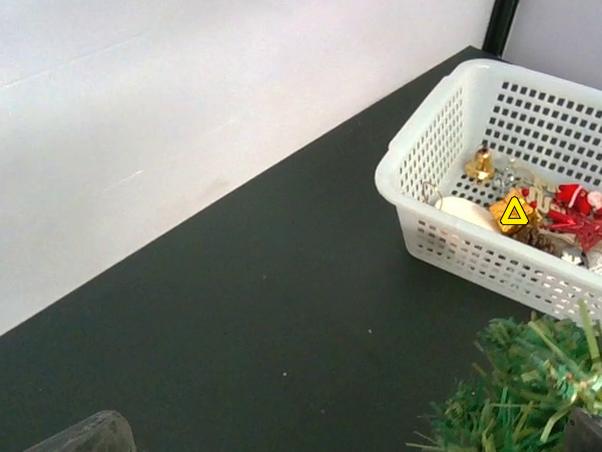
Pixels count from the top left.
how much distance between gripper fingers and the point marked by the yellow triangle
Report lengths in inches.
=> 16.0 inches
